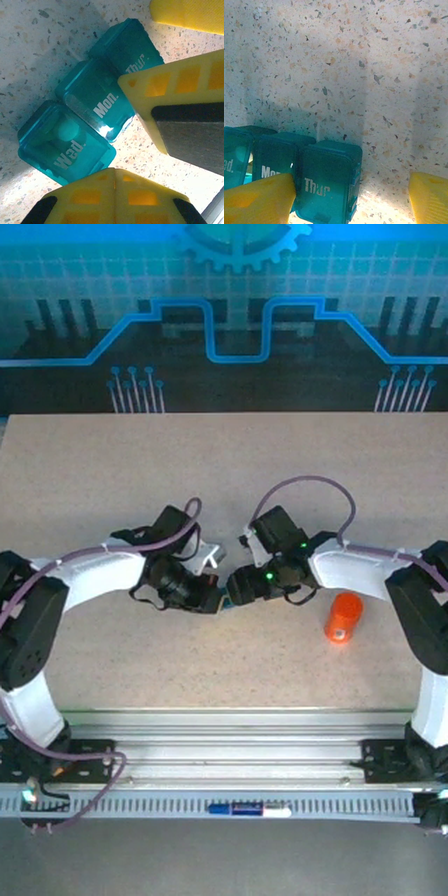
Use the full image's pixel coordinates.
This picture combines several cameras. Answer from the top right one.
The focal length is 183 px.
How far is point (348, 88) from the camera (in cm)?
10.4
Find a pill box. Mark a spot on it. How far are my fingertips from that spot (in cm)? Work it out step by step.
Where the fingertips would meet: at (351, 181), depth ≈ 9.3 cm
Pill box: at (324, 180), depth ≈ 8.6 cm
Forward = object depth - fingertip depth = 8.6 - 9.3 = -0.7 cm
Right of the fingertips ≈ -1.3 cm
Down from the fingertips ≈ -0.3 cm
Distance = sqrt(forward^2 + right^2 + down^2) = sqrt((-0.7)^2 + (-1.3)^2 + (-0.3)^2) = 1.5 cm
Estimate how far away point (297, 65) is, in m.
0.114
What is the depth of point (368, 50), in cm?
9.9
